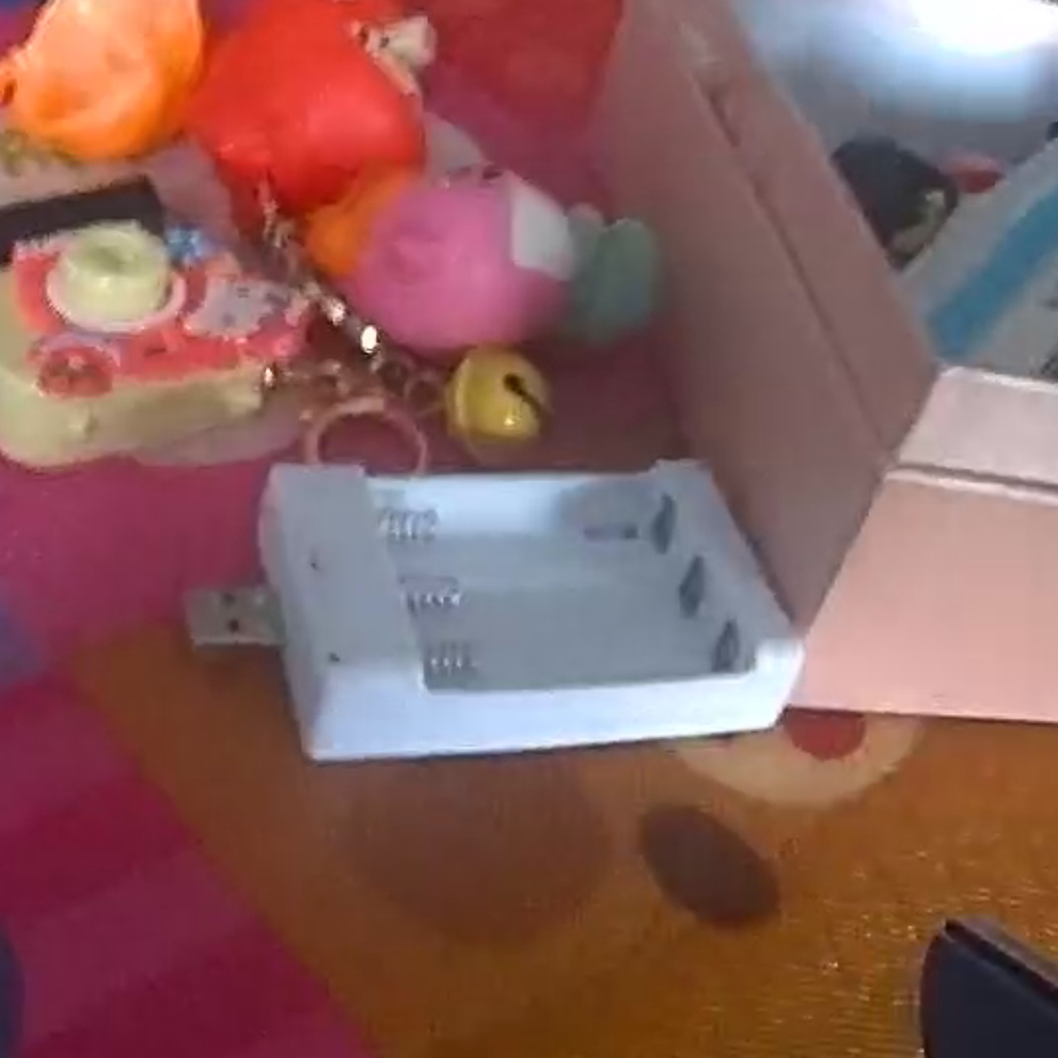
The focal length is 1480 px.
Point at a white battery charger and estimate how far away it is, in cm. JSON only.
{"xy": [521, 611], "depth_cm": 22.2}
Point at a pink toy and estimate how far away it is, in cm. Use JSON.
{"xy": [463, 255], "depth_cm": 24.7}
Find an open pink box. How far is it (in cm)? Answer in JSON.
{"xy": [852, 377], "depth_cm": 21.2}
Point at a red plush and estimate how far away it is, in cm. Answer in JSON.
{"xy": [314, 85], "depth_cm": 27.3}
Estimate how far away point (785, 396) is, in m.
0.24
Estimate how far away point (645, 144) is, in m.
0.32
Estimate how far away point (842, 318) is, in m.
0.22
